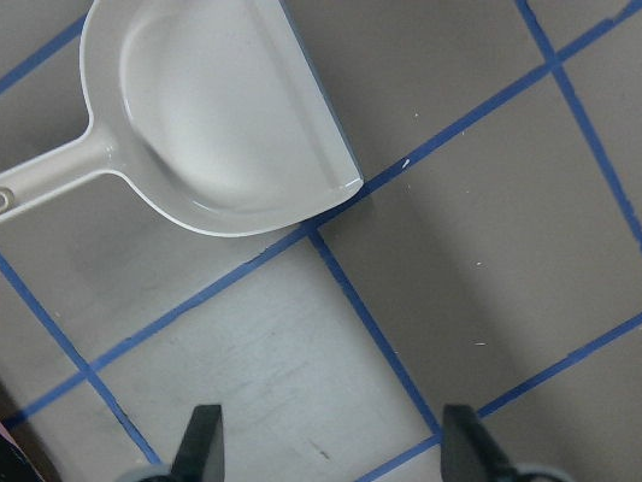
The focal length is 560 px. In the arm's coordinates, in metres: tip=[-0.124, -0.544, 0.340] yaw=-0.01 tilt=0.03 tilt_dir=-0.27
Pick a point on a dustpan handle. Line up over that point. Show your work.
Dustpan handle: pixel (0, 198)
Going straight down, the gripper lands at: (305, 250)
Gap right in the image ≈ -0.215 m
Gap up in the image ≈ 0.052 m
Image right, in the arm's axes = (cos(yaw), sin(yaw)) = (cos(-0.01), sin(-0.01)) = (1.000, -0.010)
Image up, in the arm's axes = (-sin(yaw), cos(yaw)) = (0.010, 1.000)
Move = gap right × image right + gap up × image up = -0.215 × (1.000, -0.010) + 0.052 × (0.010, 1.000) = (-0.214, 0.054) m
Goal = tip + move = (-0.124, -0.544) + (-0.214, 0.054) = (-0.338, -0.490) m
Distance to move = √((-0.214)² + 0.054²) = 0.221 m
Lined up before the move (within 0.02 m)? 0.221 ≥ 0.02, so no
